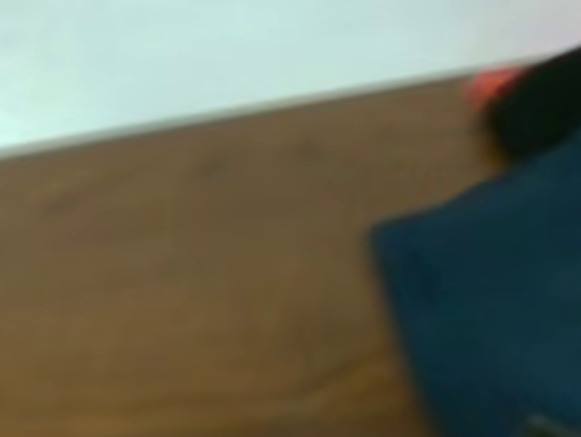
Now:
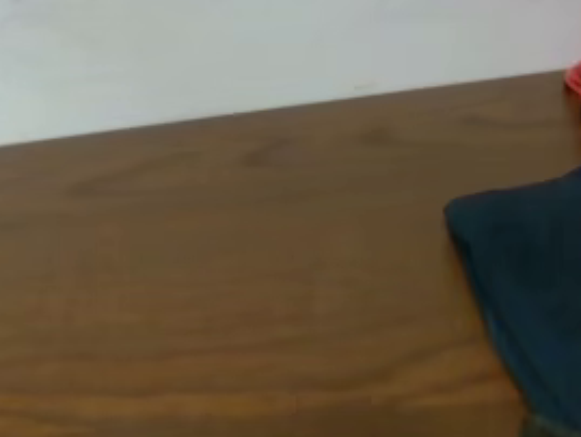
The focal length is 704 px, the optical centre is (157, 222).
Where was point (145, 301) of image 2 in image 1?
[119, 323]
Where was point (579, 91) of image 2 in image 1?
[475, 106]
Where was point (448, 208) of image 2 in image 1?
[372, 234]
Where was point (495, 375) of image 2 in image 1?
[398, 385]
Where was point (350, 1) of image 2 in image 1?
[284, 23]
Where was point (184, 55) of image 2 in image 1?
[136, 73]
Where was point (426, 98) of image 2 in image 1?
[352, 105]
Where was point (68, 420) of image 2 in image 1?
out of view
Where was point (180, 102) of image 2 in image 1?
[134, 113]
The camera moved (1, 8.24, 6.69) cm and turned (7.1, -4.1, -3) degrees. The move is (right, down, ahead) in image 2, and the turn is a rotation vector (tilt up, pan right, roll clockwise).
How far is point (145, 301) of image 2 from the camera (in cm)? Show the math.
Same point in image 1: (119, 323)
Lens distortion: small
Without the rotation = (119, 323) rotated by (-7.1, 4.1, 3) degrees = (161, 413)
Disparity in y = 413 - 301 = 112 px
Pixels from centre = 413 - 222 = 191 px
Depth = (focal length * move down - pixels from centre * move ahead) / disparity = (704 * 8.24 - 191 * 6.69) / 112 = (5800.96 - 1277.79) / 112 = 4523.17 / 112 = 40.4 cm
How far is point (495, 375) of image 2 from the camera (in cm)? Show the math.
Same point in image 1: (398, 385)
Lens distortion: small
Without the rotation = (398, 385) rotated by (-7.1, 4.1, 3) degrees = (455, 501)
Disparity in y = 501 - 375 = 126 px
Pixels from centre = 501 - 222 = 279 px
Depth = (focal length * move down - pixels from centre * move ahead) / disparity = (704 * 8.24 - 279 * 6.69) / 126 = (5800.96 - 1866.51) / 126 = 3934.45 / 126 = 31.2 cm
